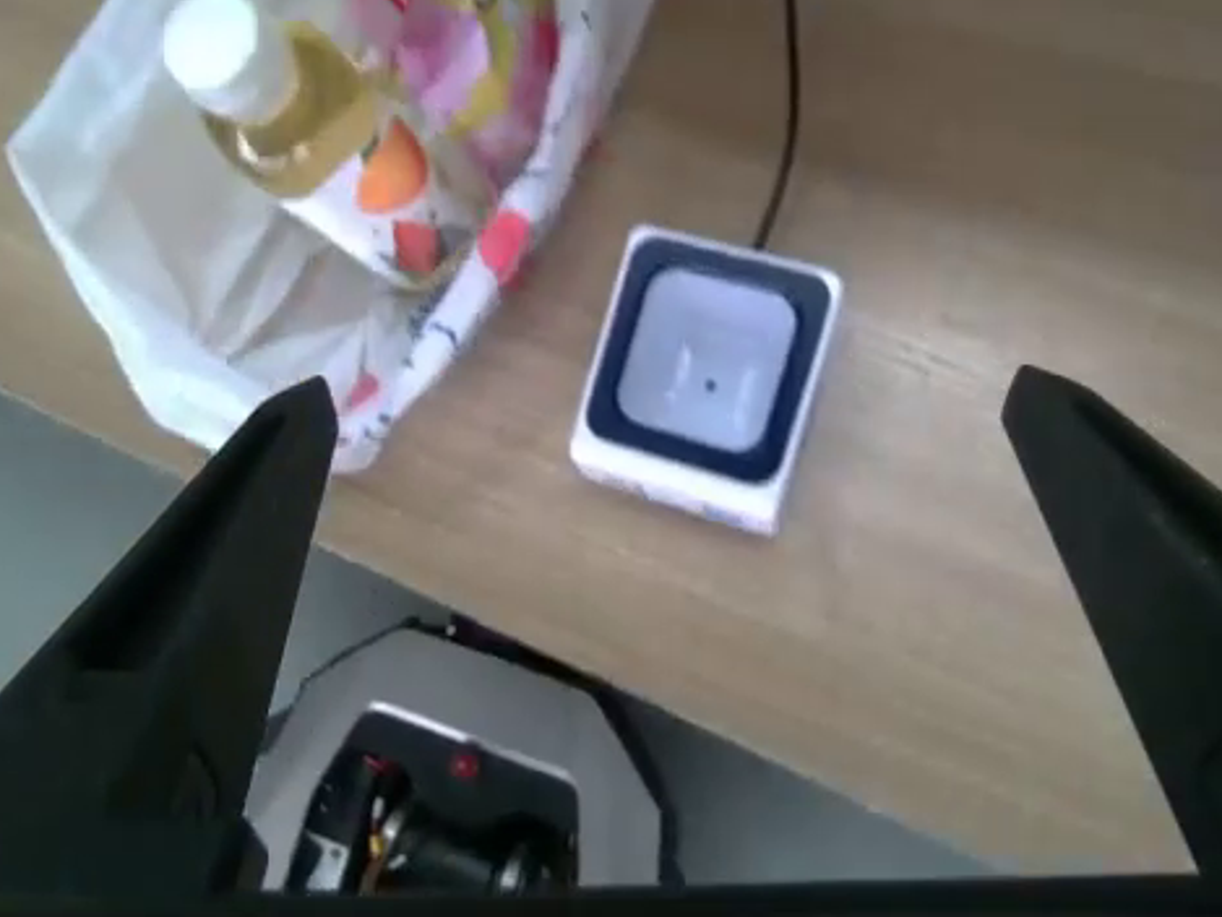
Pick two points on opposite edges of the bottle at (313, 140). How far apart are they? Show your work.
Physical span ≈ 5.8 cm
Endpoints: (272, 191), (366, 76)
Span in the image = √((366 − 272)² + (191 − 76)²) = 149 px
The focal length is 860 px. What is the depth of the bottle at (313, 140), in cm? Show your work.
Depth = focal length × physical span ÷ span in the image = 860 × 5.8 ÷ 149 = 33.5 cm
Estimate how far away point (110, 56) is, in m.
0.387
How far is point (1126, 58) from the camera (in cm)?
41.7
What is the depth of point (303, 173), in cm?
32.2
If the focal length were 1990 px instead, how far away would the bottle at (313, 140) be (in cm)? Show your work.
Depth = focal length × physical span ÷ span in the image = 1990 × 5.8 ÷ 149 = 77.5 cm
